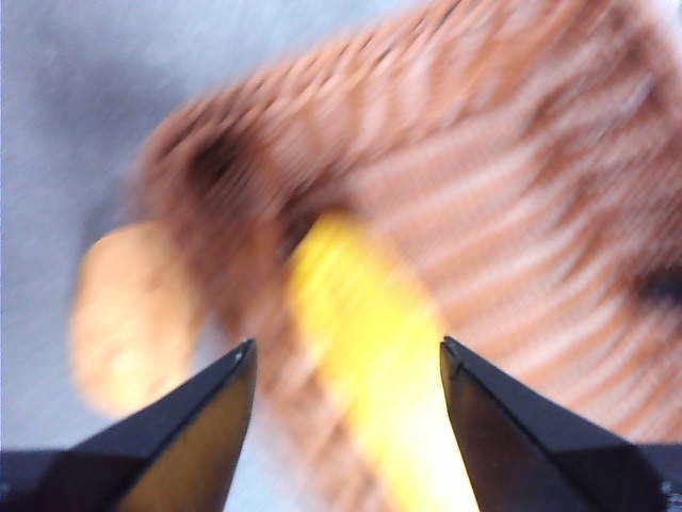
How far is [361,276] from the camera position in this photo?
228 millimetres

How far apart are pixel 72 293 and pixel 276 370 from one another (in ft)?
0.394

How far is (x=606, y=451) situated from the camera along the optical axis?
8.8 cm

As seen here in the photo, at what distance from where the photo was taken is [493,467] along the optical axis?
0.400 feet

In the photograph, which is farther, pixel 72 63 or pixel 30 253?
pixel 72 63

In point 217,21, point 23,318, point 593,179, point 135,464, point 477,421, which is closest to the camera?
point 135,464

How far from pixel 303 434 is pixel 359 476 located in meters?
0.032

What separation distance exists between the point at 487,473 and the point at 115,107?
0.274 metres

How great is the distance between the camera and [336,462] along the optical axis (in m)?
0.223

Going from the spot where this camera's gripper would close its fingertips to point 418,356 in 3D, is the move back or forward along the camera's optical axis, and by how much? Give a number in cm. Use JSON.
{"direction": "forward", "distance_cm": 8.5}

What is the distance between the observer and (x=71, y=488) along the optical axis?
81 mm

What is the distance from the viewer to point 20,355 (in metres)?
0.244

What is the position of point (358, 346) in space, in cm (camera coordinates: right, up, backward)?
(0.4, -4.1, -21.9)

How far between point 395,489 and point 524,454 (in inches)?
4.48

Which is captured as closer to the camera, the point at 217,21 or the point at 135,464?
the point at 135,464

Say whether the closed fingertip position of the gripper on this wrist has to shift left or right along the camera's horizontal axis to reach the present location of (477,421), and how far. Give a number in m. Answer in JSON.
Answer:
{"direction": "right", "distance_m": 0.035}

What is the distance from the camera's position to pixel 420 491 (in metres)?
0.202

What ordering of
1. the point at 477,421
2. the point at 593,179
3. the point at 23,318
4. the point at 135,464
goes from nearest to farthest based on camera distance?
1. the point at 135,464
2. the point at 477,421
3. the point at 23,318
4. the point at 593,179

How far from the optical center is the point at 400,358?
217mm

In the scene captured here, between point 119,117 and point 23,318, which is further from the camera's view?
point 119,117

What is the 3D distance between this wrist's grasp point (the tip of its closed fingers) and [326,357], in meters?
0.093

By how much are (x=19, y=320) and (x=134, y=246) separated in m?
0.077

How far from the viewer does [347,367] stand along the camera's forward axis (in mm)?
218

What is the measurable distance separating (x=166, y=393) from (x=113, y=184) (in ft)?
0.665

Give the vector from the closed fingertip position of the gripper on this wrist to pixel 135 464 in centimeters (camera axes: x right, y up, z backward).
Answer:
(-4.0, -1.2, 4.2)

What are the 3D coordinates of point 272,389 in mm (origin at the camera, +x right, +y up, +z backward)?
(-37, -64, -232)

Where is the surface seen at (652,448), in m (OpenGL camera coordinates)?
(0.050, -0.032, -0.080)
